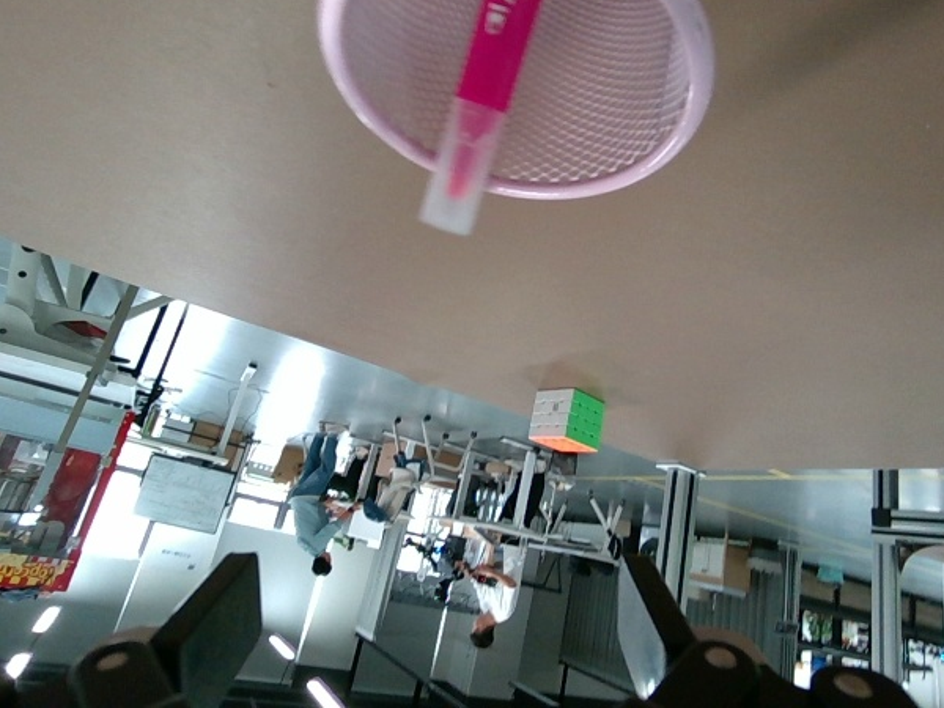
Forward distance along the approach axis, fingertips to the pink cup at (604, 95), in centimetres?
Around 1.9 centimetres

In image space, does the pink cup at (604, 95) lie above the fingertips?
Yes

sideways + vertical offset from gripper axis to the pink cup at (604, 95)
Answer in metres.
Right by 0.045 metres, up by 0.129 metres

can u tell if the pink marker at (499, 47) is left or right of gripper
Right

